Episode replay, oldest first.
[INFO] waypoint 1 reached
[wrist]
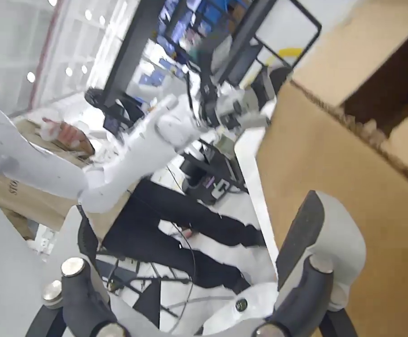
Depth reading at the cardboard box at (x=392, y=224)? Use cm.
11 cm

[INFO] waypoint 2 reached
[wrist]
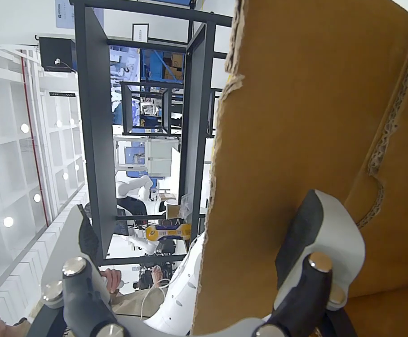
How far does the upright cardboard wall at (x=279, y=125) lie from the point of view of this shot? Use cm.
11 cm

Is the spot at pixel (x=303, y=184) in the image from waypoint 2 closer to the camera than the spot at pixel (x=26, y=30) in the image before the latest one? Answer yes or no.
yes

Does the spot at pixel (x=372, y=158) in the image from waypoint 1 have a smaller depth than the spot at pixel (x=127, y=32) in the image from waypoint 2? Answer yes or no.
yes

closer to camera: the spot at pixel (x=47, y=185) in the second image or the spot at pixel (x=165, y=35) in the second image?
the spot at pixel (x=165, y=35) in the second image

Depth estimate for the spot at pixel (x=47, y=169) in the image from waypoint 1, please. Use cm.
51 cm

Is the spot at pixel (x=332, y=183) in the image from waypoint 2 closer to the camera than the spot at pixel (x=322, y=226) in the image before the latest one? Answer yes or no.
no

